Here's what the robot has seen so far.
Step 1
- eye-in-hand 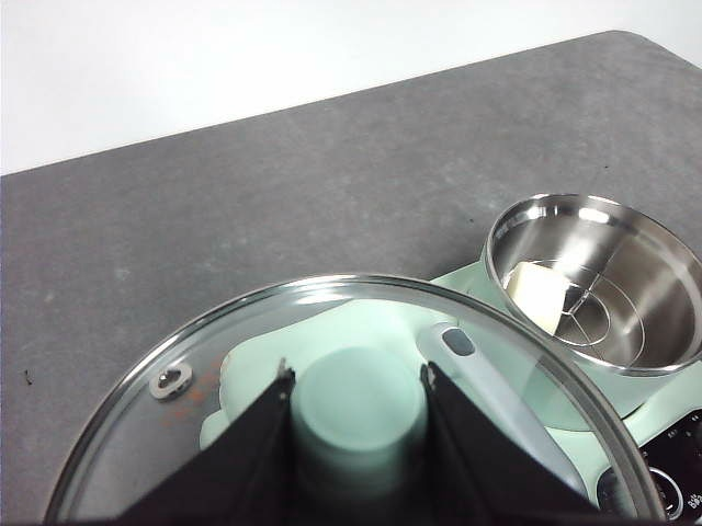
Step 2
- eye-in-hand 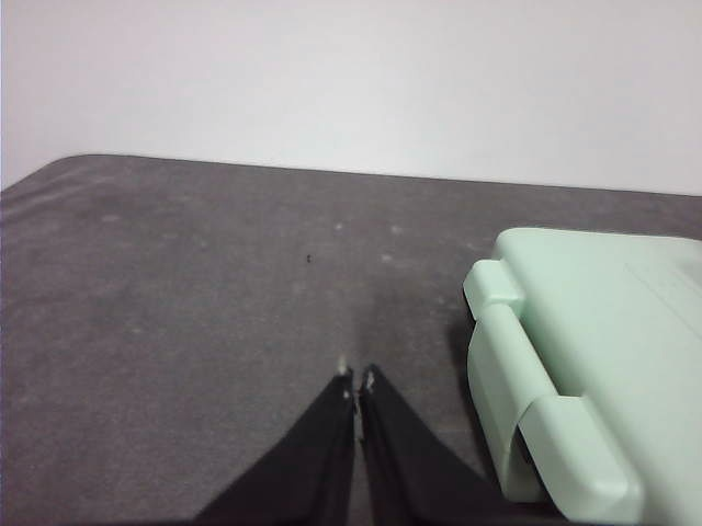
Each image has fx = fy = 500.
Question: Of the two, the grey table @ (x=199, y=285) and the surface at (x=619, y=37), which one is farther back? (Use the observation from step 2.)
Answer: the surface at (x=619, y=37)

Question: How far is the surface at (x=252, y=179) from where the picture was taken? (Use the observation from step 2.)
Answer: 66.3 cm

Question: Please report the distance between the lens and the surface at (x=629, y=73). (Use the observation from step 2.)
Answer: 66.7 cm

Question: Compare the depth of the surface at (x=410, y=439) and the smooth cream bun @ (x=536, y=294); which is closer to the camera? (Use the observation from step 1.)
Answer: the surface at (x=410, y=439)

